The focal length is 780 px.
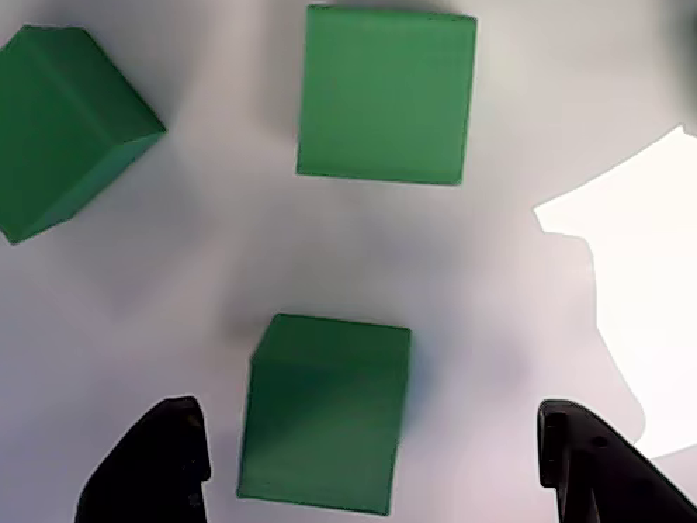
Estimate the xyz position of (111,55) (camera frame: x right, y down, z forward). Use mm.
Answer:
(-42, -35, 123)

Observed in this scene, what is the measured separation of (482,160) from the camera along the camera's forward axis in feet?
0.403

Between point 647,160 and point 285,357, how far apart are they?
6.7 cm

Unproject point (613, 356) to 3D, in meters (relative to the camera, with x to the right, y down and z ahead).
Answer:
(0.046, 0.017, 0.128)

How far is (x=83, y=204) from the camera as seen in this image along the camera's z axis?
0.406ft

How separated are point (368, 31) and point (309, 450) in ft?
0.200

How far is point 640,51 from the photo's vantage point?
11.7 cm

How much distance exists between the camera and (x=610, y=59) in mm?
118

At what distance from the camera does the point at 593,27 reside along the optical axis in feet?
0.384

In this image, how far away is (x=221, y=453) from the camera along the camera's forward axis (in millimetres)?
137

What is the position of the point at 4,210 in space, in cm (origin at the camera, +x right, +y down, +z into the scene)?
(-5.3, -0.7, 10.5)

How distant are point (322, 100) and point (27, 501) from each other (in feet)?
0.349

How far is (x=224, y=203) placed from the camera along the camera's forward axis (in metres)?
0.127

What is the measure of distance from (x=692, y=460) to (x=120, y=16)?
13.3 centimetres

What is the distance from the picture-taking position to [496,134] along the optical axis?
0.122 metres

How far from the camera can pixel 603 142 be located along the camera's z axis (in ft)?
0.396

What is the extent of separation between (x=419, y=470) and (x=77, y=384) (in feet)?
0.216
